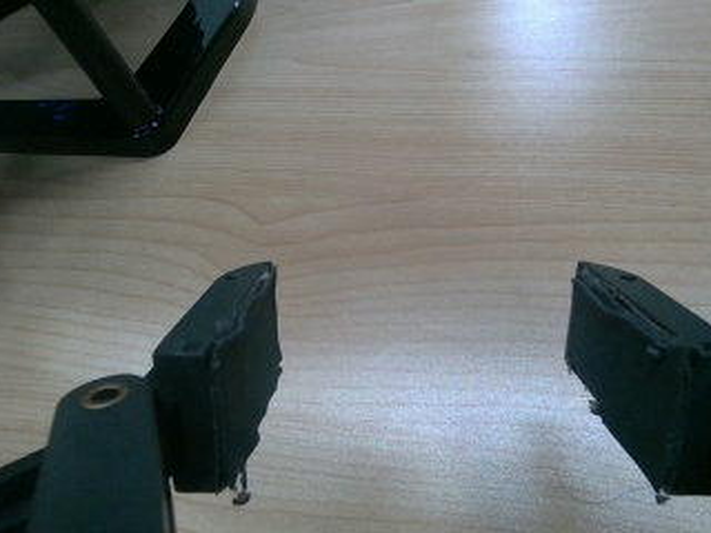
Operator: For this image, determine the depth of the surface at x=25, y=396.
Robot: 18.4 centimetres
Operator: what is distance of the surface at x=498, y=176 to the camera
Robot: 19.0 centimetres
Operator: What distance is there between the surface at x=498, y=176 and the surface at x=629, y=316?
Robot: 12.3 centimetres
Operator: Next, the distance between the surface at x=558, y=323 and the surface at x=25, y=396.
Robot: 19.2 centimetres
Operator: At what distance from the camera does the surface at x=652, y=240 appear?
Robot: 16.1 centimetres
